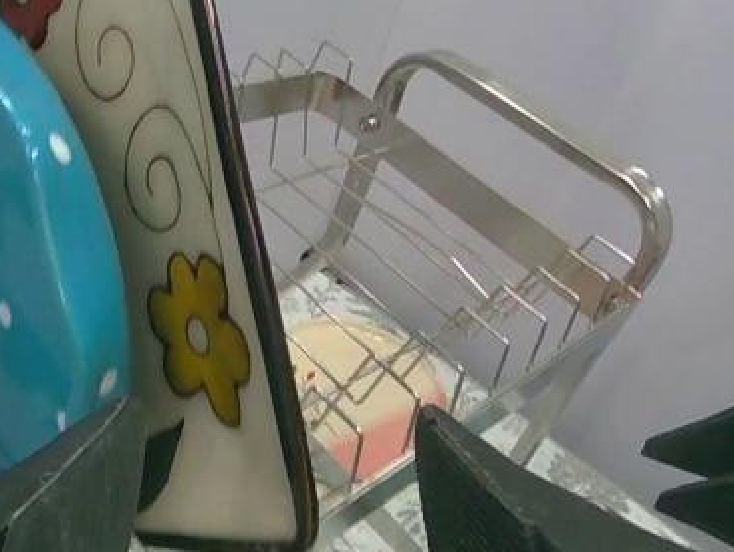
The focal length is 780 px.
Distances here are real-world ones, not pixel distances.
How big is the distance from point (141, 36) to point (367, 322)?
2.379 feet

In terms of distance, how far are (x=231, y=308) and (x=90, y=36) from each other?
88 mm

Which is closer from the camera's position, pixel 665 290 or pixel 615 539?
pixel 615 539

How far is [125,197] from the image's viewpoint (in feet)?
0.704

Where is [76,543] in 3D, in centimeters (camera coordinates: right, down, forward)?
(-3.9, 3.6, 9.9)

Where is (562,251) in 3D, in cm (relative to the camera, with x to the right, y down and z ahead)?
(10.4, -1.3, 43.2)

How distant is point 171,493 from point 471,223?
0.305m

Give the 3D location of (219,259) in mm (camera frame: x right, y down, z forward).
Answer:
(-38, -4, 196)

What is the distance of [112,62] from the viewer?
0.210 meters

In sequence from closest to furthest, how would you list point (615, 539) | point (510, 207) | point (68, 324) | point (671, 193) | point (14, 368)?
point (615, 539) → point (68, 324) → point (14, 368) → point (510, 207) → point (671, 193)

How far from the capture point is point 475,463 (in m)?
0.107

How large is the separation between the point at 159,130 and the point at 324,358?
25.11 inches

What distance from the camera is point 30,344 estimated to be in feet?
0.631

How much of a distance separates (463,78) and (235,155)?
299 mm

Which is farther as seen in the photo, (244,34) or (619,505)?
(619,505)

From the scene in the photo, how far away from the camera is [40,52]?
0.746ft

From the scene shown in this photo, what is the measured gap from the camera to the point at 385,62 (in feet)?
2.823

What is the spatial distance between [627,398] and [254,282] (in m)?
0.721

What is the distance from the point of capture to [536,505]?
92 mm

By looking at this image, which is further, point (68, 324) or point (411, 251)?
point (411, 251)

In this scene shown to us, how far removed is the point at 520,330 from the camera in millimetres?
879

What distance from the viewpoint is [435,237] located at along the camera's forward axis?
909 mm

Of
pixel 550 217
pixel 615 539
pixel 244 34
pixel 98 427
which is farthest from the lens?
pixel 550 217
